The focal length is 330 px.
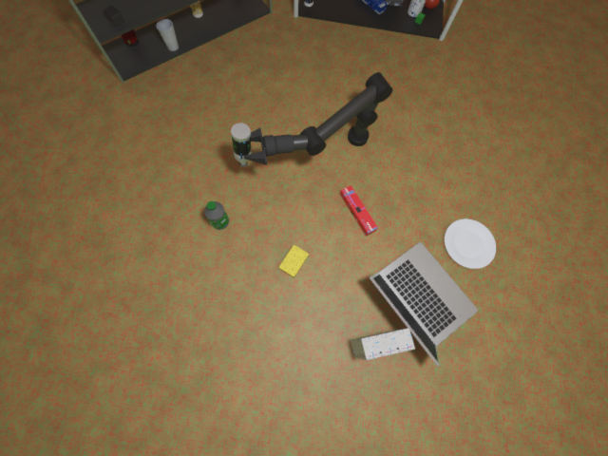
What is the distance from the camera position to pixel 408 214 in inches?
52.25

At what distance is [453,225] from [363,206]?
36.3cm

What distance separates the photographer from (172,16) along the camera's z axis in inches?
63.34

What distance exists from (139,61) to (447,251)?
1.563 meters

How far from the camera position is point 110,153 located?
1.366 m

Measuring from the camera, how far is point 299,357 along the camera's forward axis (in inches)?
44.72

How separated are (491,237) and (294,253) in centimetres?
76.9

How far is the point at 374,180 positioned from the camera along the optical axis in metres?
1.372

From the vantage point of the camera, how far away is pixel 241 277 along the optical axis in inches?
47.96

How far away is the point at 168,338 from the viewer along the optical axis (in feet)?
3.741

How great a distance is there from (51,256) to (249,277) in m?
0.725

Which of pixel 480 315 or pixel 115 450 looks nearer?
pixel 115 450

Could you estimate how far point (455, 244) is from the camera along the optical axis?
1288 mm

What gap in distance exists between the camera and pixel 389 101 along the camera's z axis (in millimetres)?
1507

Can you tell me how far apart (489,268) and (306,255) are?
2.292 ft

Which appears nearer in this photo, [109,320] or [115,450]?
[115,450]

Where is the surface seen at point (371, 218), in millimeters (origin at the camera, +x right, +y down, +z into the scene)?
(259, -34, 1272)

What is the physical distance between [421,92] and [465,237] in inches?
27.74

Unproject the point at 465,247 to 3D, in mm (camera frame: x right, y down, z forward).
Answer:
(624, 75, 1286)

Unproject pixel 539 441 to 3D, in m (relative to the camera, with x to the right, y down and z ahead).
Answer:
(0.761, 0.690, 1.080)
